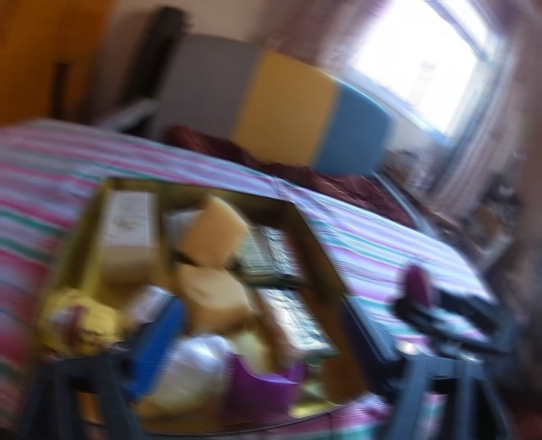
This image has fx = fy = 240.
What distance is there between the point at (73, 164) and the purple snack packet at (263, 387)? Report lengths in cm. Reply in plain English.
Straight-line distance, the point at (73, 164) to the purple snack packet at (263, 387): 44.3 cm.

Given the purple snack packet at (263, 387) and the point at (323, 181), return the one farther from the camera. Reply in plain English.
When the purple snack packet at (263, 387) and the point at (323, 181) are compared by camera distance, the farther is the point at (323, 181).

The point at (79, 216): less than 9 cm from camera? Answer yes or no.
No

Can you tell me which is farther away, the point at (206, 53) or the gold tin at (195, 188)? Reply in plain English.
Given the point at (206, 53) and the gold tin at (195, 188), the farther one from the lens is the point at (206, 53).

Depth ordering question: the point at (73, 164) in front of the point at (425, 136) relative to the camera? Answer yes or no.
Yes

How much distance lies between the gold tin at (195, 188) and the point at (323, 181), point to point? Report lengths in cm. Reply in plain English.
The distance separating the gold tin at (195, 188) and the point at (323, 181) is roughly 39.3 cm.

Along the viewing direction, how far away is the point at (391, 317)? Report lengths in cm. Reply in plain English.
The range from the camera to the point at (391, 317) is 30.6 cm.

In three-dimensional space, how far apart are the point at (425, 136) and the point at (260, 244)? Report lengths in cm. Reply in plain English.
The point at (425, 136) and the point at (260, 244) sit about 174.8 cm from each other.

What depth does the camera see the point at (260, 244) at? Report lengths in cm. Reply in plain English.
Measured from the camera, the point at (260, 244) is 30.4 cm away.

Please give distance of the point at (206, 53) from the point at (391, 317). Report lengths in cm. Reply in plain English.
A straight line from the point at (206, 53) to the point at (391, 317) would be 109.0 cm long.

